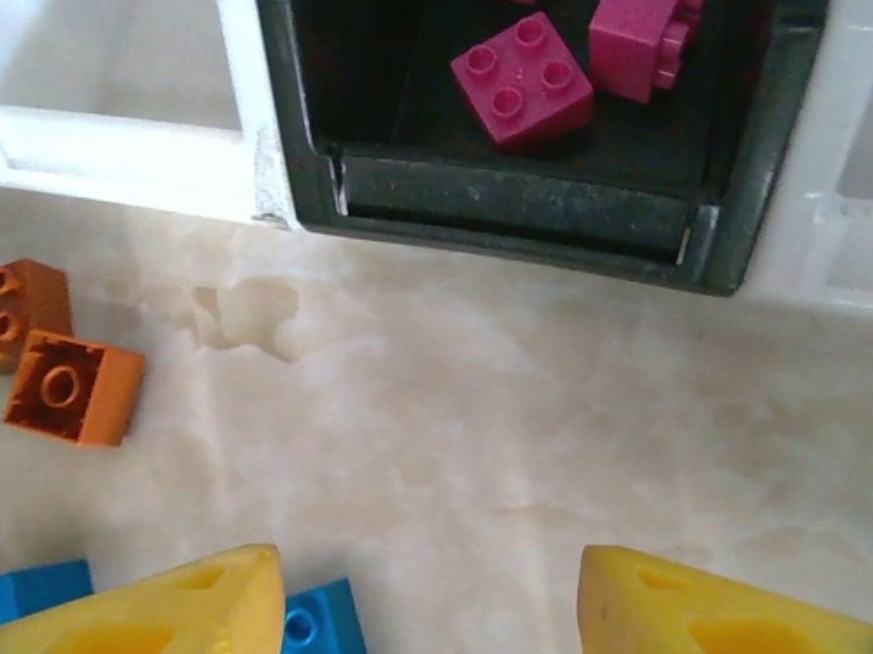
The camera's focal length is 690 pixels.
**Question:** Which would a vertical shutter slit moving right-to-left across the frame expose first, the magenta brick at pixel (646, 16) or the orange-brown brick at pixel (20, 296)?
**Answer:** the magenta brick

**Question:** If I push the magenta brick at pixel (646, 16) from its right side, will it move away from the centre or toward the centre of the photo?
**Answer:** toward the centre

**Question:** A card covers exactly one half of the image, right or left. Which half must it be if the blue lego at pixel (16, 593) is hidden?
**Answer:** left

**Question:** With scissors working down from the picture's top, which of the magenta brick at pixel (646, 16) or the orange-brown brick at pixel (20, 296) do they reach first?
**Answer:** the magenta brick

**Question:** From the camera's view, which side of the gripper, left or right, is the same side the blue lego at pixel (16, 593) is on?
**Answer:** left

